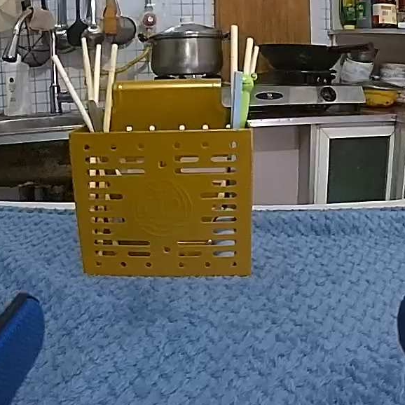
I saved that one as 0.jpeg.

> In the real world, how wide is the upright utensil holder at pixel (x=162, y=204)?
15.1 cm
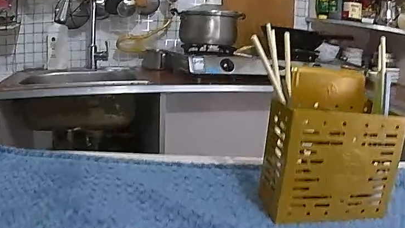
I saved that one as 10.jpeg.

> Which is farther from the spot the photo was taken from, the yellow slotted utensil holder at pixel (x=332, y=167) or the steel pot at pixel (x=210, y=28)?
The steel pot
